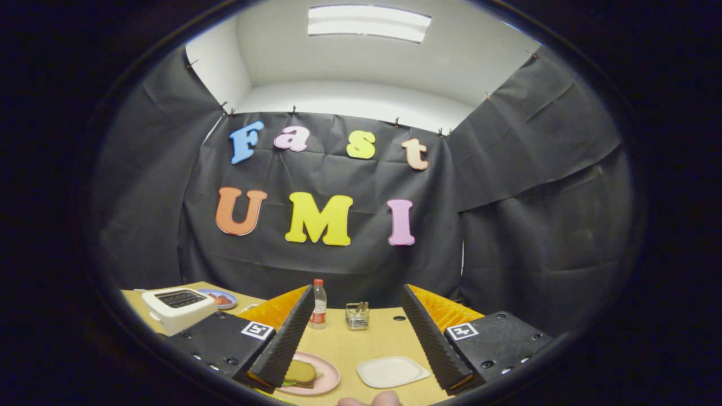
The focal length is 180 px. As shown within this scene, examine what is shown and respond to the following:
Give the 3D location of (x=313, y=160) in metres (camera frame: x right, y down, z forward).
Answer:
(-0.321, -0.314, 1.050)

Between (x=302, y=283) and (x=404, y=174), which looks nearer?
(x=302, y=283)

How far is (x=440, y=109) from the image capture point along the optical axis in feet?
5.902

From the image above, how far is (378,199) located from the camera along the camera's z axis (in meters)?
1.070

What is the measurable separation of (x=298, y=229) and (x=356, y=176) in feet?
1.609

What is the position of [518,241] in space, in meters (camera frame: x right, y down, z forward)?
(0.714, 0.190, 0.610)

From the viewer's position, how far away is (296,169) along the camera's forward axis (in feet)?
3.304

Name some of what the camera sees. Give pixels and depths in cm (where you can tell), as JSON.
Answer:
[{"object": "sandwich", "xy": [299, 374]}, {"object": "slim clear bottle", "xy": [319, 307]}, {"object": "tan wooden counter", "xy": [361, 344]}, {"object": "white tray", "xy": [391, 372]}, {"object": "blue plate", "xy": [233, 303], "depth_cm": 46.6}, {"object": "round pink plate", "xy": [327, 378]}]

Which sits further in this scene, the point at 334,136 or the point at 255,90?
the point at 255,90

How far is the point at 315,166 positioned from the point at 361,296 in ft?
2.948

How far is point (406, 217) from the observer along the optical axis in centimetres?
105.5

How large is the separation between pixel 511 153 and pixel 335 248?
3.671ft

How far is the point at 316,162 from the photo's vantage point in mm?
1051

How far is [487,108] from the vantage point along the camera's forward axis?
80.7 centimetres

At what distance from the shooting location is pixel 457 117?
1.802 meters

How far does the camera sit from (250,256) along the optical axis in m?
0.787

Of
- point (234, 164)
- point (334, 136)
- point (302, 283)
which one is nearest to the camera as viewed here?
point (302, 283)

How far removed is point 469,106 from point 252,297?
10.932ft
